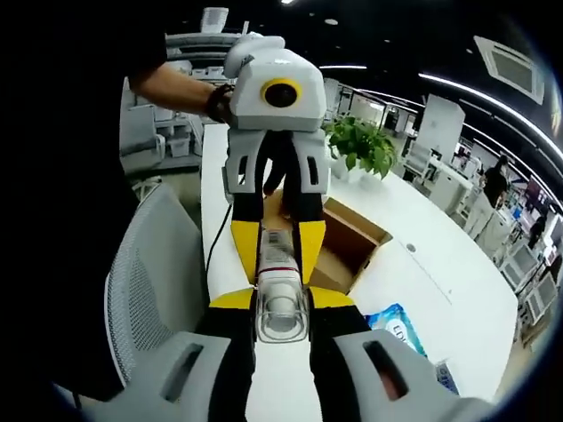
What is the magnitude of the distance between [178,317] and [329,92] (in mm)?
6704

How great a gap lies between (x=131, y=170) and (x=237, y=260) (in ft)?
5.430

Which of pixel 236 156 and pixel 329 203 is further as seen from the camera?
pixel 329 203

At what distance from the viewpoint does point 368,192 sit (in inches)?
31.00

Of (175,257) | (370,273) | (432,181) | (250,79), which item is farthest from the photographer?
(432,181)

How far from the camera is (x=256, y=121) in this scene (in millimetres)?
138

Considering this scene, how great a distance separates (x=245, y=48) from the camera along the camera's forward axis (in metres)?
0.105

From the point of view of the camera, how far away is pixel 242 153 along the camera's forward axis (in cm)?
14.8

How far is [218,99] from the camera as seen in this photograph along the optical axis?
0.702 ft

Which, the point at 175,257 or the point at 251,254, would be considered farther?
the point at 175,257

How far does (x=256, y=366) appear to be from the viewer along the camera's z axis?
22.1cm

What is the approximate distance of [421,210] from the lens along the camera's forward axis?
0.739 meters

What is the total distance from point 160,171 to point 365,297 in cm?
281.0

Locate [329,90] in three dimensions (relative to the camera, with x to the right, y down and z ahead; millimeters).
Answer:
(1602, -4027, 5169)

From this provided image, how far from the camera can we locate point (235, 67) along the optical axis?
0.113 m

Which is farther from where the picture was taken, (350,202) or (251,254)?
(350,202)

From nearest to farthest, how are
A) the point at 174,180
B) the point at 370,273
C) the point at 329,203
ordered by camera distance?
1. the point at 370,273
2. the point at 329,203
3. the point at 174,180

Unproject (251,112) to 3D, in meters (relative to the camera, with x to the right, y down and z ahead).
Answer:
(-0.023, -0.075, 0.128)

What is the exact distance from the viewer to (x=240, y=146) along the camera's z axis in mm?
149

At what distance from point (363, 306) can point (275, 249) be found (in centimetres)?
31.8

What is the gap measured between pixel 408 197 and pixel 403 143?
474.5 centimetres

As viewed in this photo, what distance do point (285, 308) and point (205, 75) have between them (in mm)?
3865

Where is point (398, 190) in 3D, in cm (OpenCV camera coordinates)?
(63.4, -10.9, 87.7)
